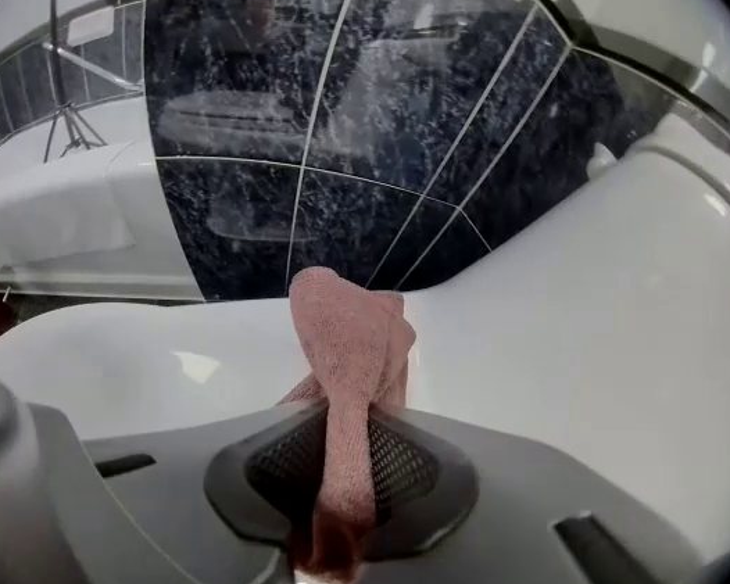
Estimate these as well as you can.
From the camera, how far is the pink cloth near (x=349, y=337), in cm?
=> 11.1 cm
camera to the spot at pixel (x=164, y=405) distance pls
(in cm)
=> 8.4 cm
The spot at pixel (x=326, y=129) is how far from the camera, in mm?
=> 248 mm
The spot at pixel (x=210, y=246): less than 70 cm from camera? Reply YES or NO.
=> YES
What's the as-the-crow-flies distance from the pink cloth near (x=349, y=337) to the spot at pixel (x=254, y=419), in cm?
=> 6.0 cm
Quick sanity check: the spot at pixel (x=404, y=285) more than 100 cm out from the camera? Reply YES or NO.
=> NO
